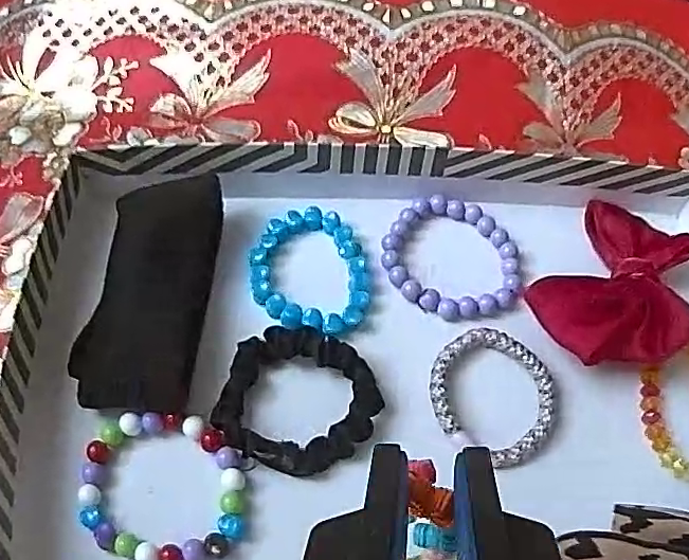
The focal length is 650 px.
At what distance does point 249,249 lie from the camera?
30.2 centimetres

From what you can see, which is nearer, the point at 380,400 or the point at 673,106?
the point at 380,400

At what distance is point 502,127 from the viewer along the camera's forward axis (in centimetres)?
36.1

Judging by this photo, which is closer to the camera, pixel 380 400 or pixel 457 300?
pixel 380 400

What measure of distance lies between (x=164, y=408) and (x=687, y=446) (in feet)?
0.74

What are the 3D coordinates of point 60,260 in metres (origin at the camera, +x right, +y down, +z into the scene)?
(-0.128, -0.010, 0.274)

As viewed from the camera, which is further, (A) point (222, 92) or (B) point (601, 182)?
(A) point (222, 92)

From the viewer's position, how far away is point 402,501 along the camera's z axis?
0.10 m

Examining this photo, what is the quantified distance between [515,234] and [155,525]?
21.4 centimetres

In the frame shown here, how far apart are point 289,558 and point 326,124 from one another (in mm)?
229

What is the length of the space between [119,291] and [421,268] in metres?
0.14

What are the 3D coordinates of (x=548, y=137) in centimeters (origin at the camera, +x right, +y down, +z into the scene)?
(11.8, -8.5, 36.3)

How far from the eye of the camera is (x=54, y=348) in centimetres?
25.8

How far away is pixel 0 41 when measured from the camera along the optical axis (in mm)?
367

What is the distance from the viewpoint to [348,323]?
10.94 inches

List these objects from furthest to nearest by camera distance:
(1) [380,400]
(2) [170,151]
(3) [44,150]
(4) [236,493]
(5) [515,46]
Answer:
(5) [515,46] > (3) [44,150] > (2) [170,151] > (1) [380,400] > (4) [236,493]

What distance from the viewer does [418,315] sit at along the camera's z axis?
11.35 inches

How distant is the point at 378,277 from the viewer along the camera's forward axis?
29.8cm

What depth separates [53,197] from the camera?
0.886ft

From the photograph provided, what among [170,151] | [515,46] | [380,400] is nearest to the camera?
[380,400]

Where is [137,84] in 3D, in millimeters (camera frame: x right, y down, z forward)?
(-123, -114, 357)

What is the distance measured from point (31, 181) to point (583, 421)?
0.30m

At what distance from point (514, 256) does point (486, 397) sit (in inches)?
2.89
